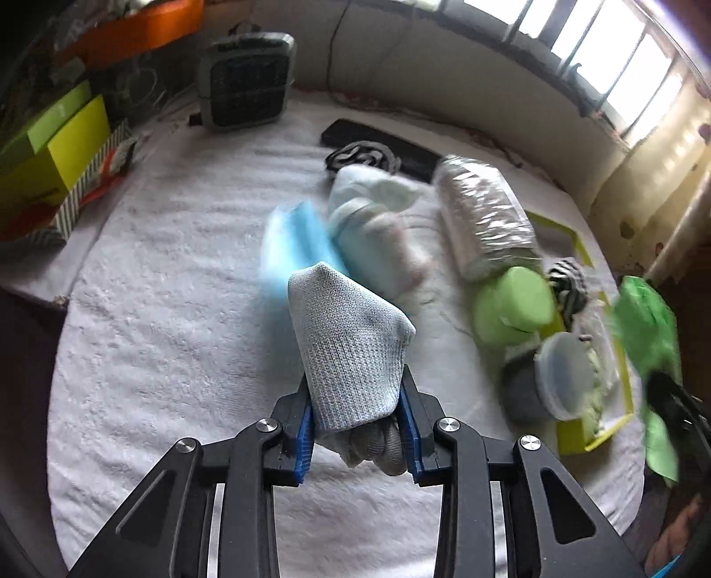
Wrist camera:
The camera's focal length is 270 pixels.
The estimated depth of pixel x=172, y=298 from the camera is 17 cm.
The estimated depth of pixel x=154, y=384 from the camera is 15 cm.
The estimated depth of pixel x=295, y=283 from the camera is 10 cm.
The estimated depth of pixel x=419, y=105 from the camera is 42 cm.
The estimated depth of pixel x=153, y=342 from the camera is 16 cm.
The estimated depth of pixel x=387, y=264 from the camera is 18 cm.
